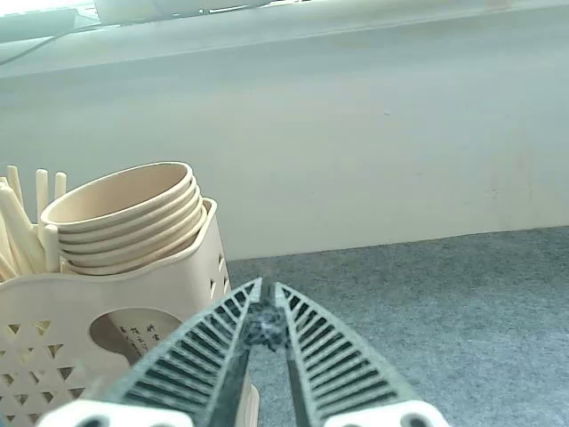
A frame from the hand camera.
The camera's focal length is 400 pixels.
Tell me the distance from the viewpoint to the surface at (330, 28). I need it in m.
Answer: 0.370
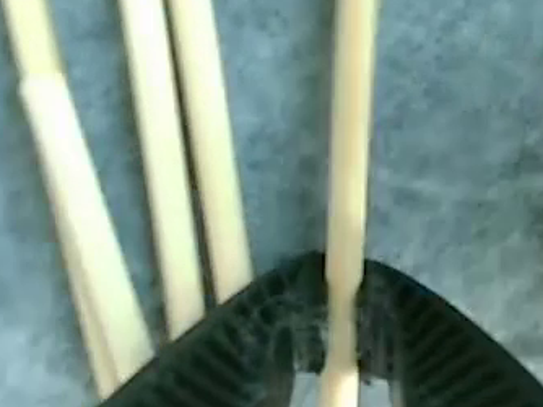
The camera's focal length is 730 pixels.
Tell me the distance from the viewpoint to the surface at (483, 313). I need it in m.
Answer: 0.123
